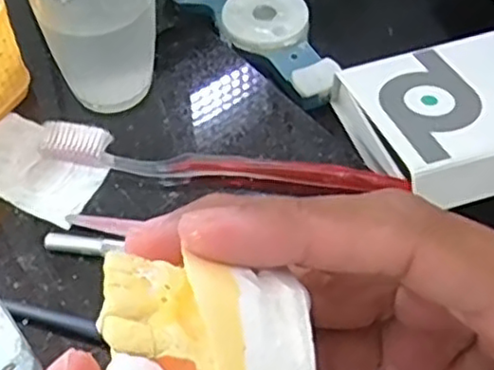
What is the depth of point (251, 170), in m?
0.335
